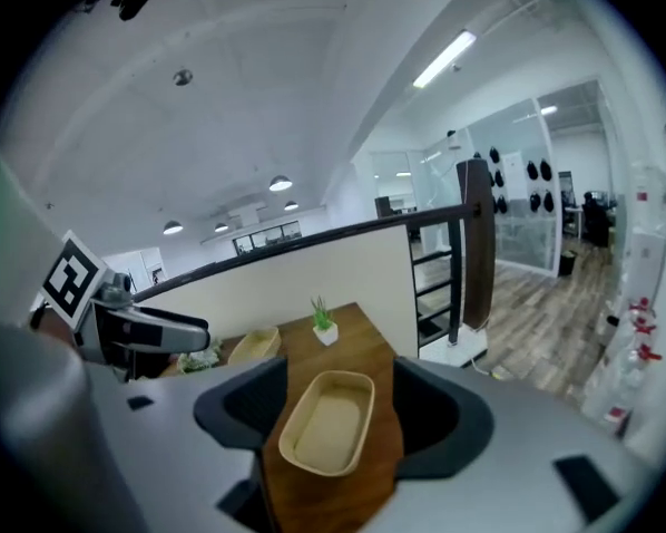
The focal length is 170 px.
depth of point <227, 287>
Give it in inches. 21.5 inches
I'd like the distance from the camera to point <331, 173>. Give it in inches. 136.6 inches
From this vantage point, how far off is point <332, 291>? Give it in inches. 24.1 inches
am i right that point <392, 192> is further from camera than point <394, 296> Yes
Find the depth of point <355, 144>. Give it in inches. 84.0 inches
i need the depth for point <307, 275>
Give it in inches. 23.1 inches
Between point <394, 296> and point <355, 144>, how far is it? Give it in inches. 94.4 inches
